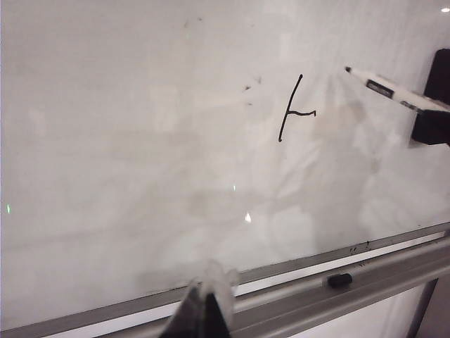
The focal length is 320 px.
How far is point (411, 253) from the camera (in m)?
0.574
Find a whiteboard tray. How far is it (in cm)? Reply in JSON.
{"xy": [394, 270], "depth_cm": 51.5}
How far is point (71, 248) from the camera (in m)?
0.290
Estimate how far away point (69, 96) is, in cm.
24.3
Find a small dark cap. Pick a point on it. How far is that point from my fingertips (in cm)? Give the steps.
Where the fingertips would meet: at (199, 297), depth ≈ 9.5 cm
Small dark cap: at (339, 279), depth ≈ 47.0 cm
Ahead = object depth − fingertip depth = 47.0 − 9.5 = 37.5 cm
Right of the fingertips ≈ 16.8 cm
Down from the fingertips ≈ 12.3 cm
Distance = √(ahead² + right² + down²) = √(37.5² + 16.8² + 12.3²) = 42.9 cm
